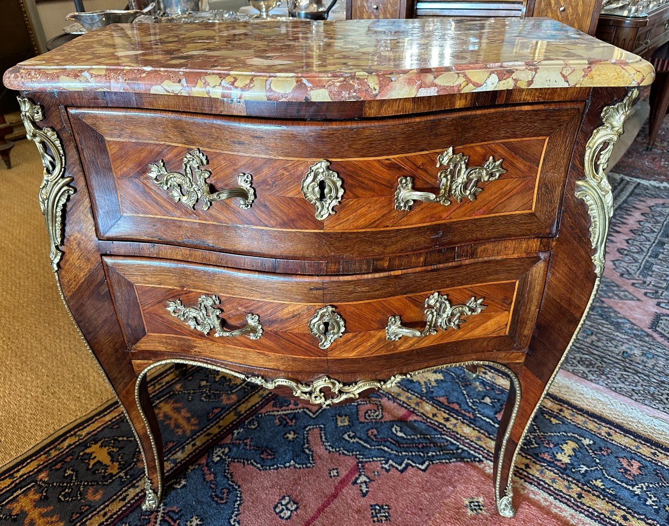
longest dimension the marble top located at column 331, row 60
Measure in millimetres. Roughly 831mm.
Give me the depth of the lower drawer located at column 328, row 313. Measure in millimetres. Approximately 1048mm.
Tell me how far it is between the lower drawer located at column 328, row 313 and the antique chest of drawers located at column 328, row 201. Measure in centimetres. ~17.7cm
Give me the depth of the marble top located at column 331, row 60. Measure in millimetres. About 946mm from the camera.
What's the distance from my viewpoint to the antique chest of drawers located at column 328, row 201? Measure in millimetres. I'd estimate 968mm.
